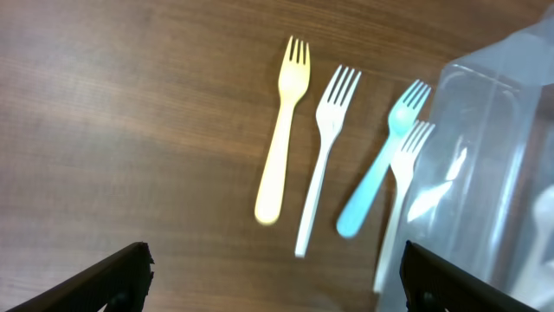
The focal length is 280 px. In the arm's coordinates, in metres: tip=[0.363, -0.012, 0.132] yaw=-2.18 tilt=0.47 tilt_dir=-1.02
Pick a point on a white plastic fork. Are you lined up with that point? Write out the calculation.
White plastic fork: at (333, 103)
Spot straight below the gripper: (241, 191)
Error right in the picture: about 0.080 m
Error up in the picture: about 0.077 m
Picture right, in the arm's axes = (cos(yaw), sin(yaw)) = (cos(-2.18), sin(-2.18)) = (-0.572, -0.820)
Picture up, in the arm's axes = (-sin(yaw), cos(yaw)) = (0.820, -0.572)
Move = error right * picture right + error up * picture up = 0.080 * (-0.572, -0.820) + 0.077 * (0.820, -0.572) = (0.017, -0.110) m
Goal = tip + move = (0.363, -0.012) + (0.017, -0.110) = (0.380, -0.122) m
Distance to move = sqrt(0.017^2 + (-0.110)^2) = 0.111 m
Lined up (within 0.02 m)? 0.111 >= 0.02, so no
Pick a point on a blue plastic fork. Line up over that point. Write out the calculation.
Blue plastic fork: at (407, 108)
Spot straight below the gripper: (241, 191)
Error right in the picture: about 0.155 m
Error up in the picture: about 0.075 m
Picture right, in the arm's axes = (cos(yaw), sin(yaw)) = (cos(-2.18), sin(-2.18)) = (-0.572, -0.820)
Picture up, in the arm's axes = (-sin(yaw), cos(yaw)) = (0.820, -0.572)
Move = error right * picture right + error up * picture up = 0.155 * (-0.572, -0.820) + 0.075 * (0.820, -0.572) = (-0.027, -0.170) m
Goal = tip + move = (0.363, -0.012) + (-0.027, -0.170) = (0.336, -0.182) m
Distance to move = sqrt((-0.027)^2 + (-0.170)^2) = 0.172 m
Lined up to begin with (within 0.02 m)? 0.172 >= 0.02, so no
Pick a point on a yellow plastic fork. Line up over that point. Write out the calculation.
Yellow plastic fork: at (295, 68)
Spot straight below the gripper: (241, 191)
Error right in the picture: about 0.044 m
Error up in the picture: about 0.104 m
Picture right, in the arm's axes = (cos(yaw), sin(yaw)) = (cos(-2.18), sin(-2.18)) = (-0.572, -0.820)
Picture up, in the arm's axes = (-sin(yaw), cos(yaw)) = (0.820, -0.572)
Move = error right * picture right + error up * picture up = 0.044 * (-0.572, -0.820) + 0.104 * (0.820, -0.572) = (0.060, -0.096) m
Goal = tip + move = (0.363, -0.012) + (0.060, -0.096) = (0.423, -0.108) m
Distance to move = sqrt(0.060^2 + (-0.096)^2) = 0.113 m
Lined up to begin with (within 0.02 m)? 0.113 >= 0.02, so no
